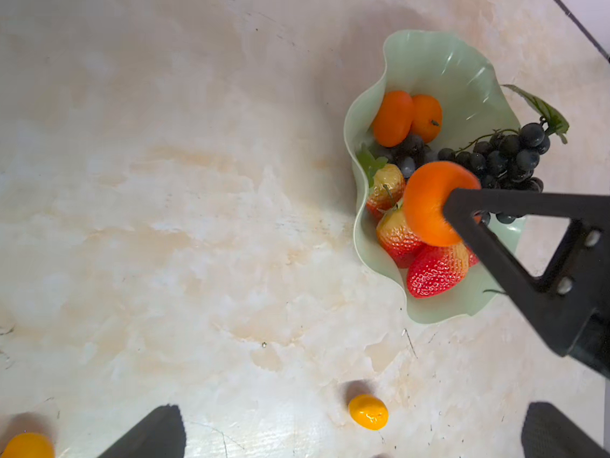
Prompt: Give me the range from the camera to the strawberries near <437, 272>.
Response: around 0.276 m

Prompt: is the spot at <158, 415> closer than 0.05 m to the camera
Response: nope

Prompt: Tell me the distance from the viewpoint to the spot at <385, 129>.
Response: around 0.291 m

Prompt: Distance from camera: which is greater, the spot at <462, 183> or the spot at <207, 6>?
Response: the spot at <207, 6>

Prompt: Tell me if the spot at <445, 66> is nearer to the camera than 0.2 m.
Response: nope

